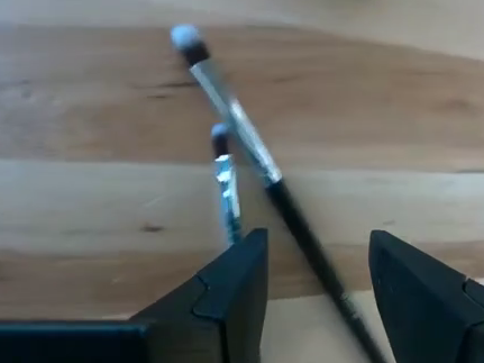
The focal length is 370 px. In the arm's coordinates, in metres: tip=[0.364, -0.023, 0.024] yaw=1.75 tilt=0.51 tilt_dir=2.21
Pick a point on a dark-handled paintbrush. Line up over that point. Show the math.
Dark-handled paintbrush: at (188, 42)
Going straight down, the gripper lands at: (298, 237)
Offset right in the picture ≈ -0.033 m
Offset up in the picture ≈ 0.059 m
Picture right, in the arm's axes = (cos(yaw), sin(yaw)) = (cos(1.75), sin(1.75)) = (-0.178, 0.984)
Picture up, in the arm's axes = (-sin(yaw), cos(yaw)) = (-0.984, -0.178)
Move = offset right * picture right + offset up * picture up = -0.033 * (-0.178, 0.984) + 0.059 * (-0.984, -0.178) = (-0.052, -0.043) m
Target = tip + move = (0.364, -0.023) + (-0.052, -0.043) = (0.312, -0.066) m
Distance to move = sqrt((-0.052)^2 + (-0.043)^2) = 0.067 m
Lined up already (within 0.02 m)? 0.067 >= 0.02, so no
